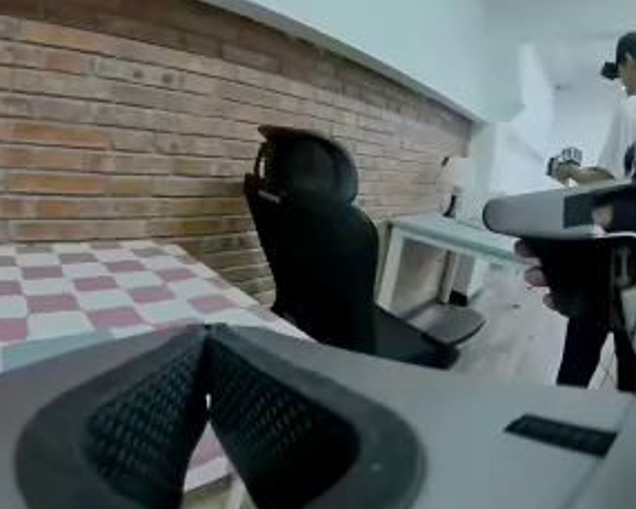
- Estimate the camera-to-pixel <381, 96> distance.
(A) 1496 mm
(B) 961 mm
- A
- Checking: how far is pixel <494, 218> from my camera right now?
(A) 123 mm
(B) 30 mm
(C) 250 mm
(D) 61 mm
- C
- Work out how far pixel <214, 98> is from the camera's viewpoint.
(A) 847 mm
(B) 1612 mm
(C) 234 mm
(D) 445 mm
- A
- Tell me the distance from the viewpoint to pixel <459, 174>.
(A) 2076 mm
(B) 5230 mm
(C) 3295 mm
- A
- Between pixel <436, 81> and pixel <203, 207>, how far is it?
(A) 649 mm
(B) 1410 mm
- B
